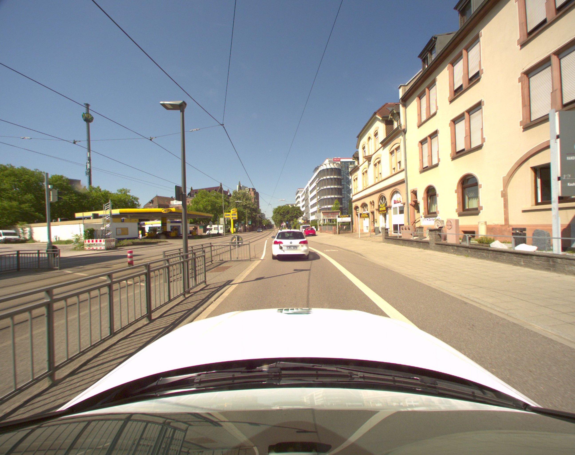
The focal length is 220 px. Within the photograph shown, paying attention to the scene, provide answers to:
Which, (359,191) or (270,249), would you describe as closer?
(270,249)

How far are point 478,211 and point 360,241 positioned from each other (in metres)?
8.37

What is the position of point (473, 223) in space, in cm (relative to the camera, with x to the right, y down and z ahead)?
(966, -16, 1143)

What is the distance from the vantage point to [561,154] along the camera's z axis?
20.7ft

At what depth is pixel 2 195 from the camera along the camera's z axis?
47972 millimetres

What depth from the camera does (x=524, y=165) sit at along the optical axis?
6.46 m

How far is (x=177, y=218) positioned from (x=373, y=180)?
1974 inches

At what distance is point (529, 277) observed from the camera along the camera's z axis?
5184mm

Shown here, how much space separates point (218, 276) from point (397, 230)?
13.3 metres

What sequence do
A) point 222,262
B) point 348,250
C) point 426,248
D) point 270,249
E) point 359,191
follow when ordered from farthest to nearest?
point 359,191, point 270,249, point 348,250, point 426,248, point 222,262

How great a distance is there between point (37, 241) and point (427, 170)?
6184 cm

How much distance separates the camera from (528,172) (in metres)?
6.41

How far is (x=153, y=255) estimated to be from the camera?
48.0 ft

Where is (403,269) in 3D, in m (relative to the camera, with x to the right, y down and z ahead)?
(3.82, 1.46, 7.36)

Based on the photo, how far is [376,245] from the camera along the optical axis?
1431cm

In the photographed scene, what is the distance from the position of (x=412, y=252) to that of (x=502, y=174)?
5282mm

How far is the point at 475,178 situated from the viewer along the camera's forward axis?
11.2m

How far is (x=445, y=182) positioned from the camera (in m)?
13.4

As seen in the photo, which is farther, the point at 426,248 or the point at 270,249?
the point at 270,249

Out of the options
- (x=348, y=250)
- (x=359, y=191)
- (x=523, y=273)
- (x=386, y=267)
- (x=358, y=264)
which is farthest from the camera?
(x=359, y=191)

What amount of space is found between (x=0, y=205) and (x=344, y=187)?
269 ft

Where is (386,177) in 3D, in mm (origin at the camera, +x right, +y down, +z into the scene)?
(9325, -4750, 21146)

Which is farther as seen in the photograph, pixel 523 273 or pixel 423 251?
pixel 423 251
